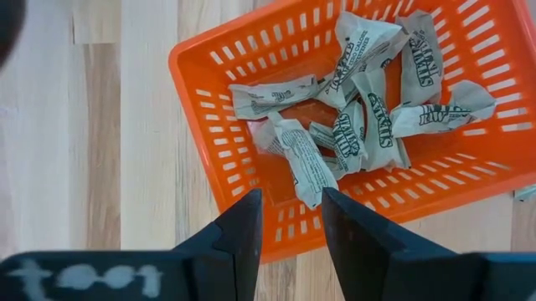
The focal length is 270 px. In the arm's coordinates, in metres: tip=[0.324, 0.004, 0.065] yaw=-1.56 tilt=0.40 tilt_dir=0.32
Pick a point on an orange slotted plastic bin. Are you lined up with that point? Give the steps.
Orange slotted plastic bin: pixel (244, 58)
Where the gripper would land: (297, 193)
Error right in the image ≈ -0.030 m
Error up in the image ≈ 0.074 m
Image right, in the arm's axes = (cos(yaw), sin(yaw)) = (cos(-1.56), sin(-1.56)) = (0.011, -1.000)
Image up, in the arm's axes = (-sin(yaw), cos(yaw)) = (1.000, 0.011)
Move = error right × image right + error up × image up = -0.030 × (0.011, -1.000) + 0.074 × (1.000, 0.011) = (0.074, 0.031) m
Goal = tip + move = (0.324, 0.004) + (0.074, 0.031) = (0.398, 0.035) m
Length of the move = √(0.074² + 0.031²) = 0.080 m
Lined up (within 0.02 m)? 0.080 ≥ 0.02, so no
